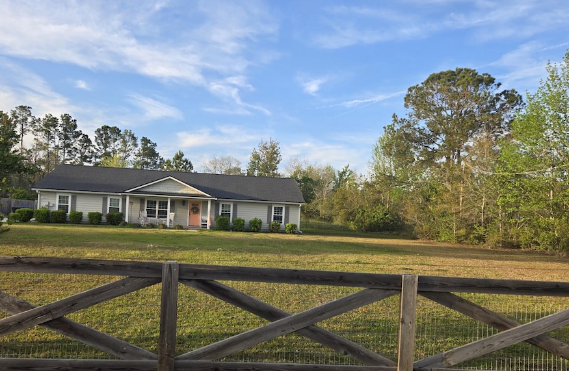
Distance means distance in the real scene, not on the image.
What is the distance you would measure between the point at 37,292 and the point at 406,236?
97.7ft

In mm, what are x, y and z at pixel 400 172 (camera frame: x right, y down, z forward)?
(10578, -1168, 35735)

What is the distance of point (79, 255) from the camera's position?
34.7ft

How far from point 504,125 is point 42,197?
125ft

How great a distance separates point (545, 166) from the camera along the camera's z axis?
19287 mm

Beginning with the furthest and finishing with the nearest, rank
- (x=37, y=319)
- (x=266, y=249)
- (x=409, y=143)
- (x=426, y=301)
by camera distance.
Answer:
(x=409, y=143), (x=266, y=249), (x=426, y=301), (x=37, y=319)

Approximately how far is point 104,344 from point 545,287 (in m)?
3.95

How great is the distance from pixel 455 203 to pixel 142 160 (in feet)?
175

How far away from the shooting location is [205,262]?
1025 centimetres

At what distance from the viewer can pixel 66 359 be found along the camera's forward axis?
3330mm

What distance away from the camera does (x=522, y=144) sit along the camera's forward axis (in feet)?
68.4

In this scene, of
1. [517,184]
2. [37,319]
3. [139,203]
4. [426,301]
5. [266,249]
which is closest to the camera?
[37,319]

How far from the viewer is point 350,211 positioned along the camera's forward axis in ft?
117

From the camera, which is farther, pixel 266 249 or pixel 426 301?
pixel 266 249

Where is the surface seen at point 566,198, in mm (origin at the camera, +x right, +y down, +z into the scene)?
(13255, 625, 18807)

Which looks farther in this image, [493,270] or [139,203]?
[139,203]

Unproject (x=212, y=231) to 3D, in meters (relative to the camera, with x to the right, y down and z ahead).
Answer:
(-4.73, 3.05, 25.23)

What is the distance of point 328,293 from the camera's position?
6891 mm

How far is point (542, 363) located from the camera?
13.5 ft

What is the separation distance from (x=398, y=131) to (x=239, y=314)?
33325 mm

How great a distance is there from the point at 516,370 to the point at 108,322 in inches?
195

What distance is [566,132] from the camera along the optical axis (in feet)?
61.5

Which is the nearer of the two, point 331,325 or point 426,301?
point 331,325
